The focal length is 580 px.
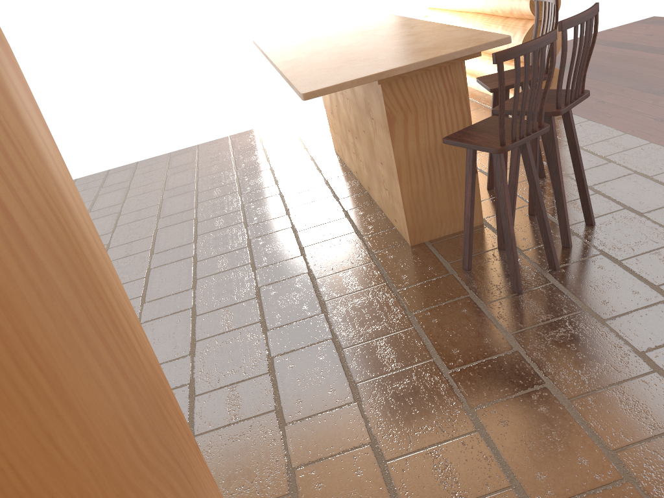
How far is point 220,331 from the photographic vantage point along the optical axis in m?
3.54

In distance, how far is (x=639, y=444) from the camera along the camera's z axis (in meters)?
2.18

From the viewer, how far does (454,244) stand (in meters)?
3.83

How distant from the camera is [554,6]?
363 cm

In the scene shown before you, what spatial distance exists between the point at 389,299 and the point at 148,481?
2.76 m

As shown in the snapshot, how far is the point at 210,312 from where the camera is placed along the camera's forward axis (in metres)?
3.77

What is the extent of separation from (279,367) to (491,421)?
45.8 inches

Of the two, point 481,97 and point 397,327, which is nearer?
point 397,327

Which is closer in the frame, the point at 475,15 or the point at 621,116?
the point at 621,116

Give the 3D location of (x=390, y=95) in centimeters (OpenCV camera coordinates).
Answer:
(35, -93, 347)

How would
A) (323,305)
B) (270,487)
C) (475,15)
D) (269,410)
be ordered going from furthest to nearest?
(475,15), (323,305), (269,410), (270,487)

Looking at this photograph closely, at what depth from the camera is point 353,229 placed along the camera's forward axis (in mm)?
4361

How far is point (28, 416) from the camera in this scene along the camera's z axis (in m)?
0.58

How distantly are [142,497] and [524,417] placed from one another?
6.68 ft

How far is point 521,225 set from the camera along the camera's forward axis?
12.6 feet

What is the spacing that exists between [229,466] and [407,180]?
206 centimetres

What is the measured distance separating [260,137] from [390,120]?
4.02 meters

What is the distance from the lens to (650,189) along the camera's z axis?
3874 mm

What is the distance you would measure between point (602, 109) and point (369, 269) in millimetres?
3164

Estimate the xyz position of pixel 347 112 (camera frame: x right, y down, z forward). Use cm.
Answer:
(13, -113, 475)

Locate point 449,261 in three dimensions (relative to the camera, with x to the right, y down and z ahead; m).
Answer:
(0.74, 0.08, 3.65)

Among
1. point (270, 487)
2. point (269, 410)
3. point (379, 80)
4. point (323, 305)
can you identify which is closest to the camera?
point (270, 487)

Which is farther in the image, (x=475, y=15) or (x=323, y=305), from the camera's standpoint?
(x=475, y=15)
